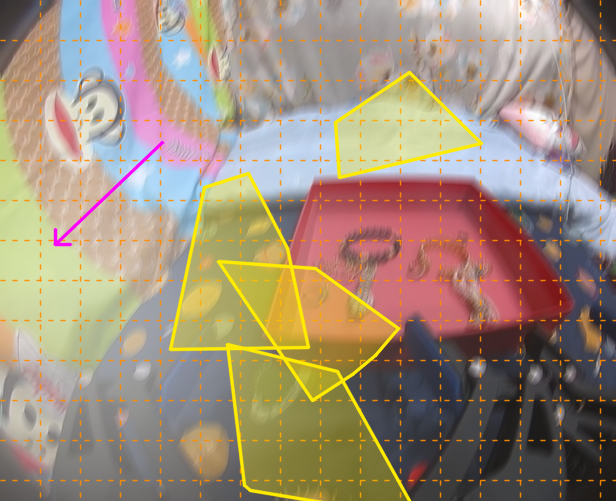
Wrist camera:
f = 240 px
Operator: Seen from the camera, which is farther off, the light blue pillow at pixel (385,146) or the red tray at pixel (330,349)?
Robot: the light blue pillow
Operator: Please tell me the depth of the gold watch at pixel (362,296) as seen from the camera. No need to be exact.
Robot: 0.20 m
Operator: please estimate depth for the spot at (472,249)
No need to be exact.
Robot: 0.23 m
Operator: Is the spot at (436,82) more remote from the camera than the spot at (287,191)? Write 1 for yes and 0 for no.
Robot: 1
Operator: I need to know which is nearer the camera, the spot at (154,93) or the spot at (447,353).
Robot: the spot at (447,353)
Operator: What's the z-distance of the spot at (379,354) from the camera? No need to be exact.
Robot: 0.13 m
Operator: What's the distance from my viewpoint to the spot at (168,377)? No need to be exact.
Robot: 0.06 m
